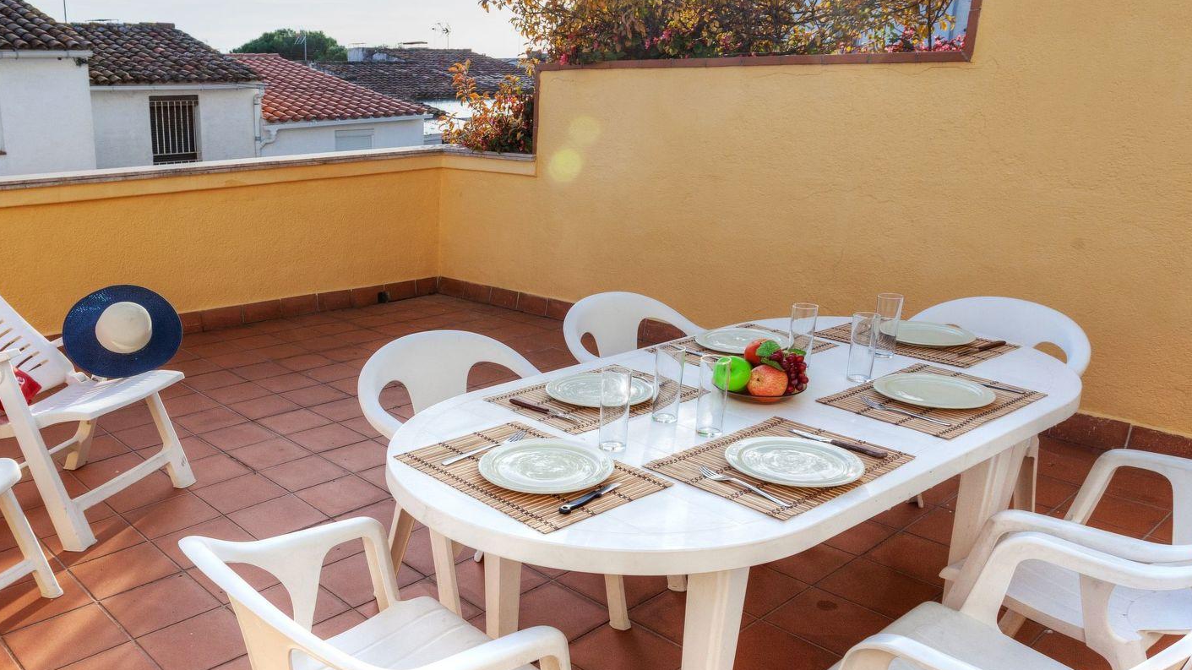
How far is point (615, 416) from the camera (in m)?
1.848
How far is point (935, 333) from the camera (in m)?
2.547
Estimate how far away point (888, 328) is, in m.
2.371
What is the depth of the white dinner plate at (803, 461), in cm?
173.3
